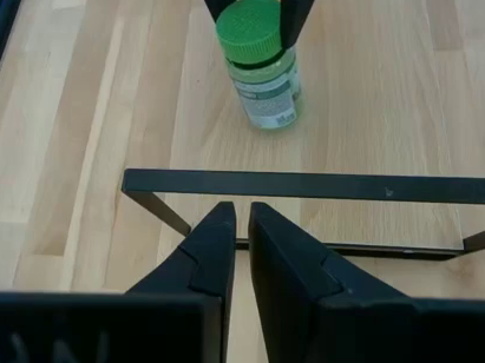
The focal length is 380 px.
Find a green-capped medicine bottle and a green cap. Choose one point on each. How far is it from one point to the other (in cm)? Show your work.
Green-capped medicine bottle: pixel (263, 68), depth ≈ 24.4 cm
Green cap: pixel (249, 17), depth ≈ 23.4 cm
Gap in the image plane ≈ 3.1 cm
Depth gap = 24.4 - 23.4 = 1.0 cm
Distance = √(gap in the image plane² + depth gap²) = √(3.1² + 1.0²) = 3.3 cm
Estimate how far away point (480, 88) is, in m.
0.349
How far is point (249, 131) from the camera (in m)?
0.331
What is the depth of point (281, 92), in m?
0.270
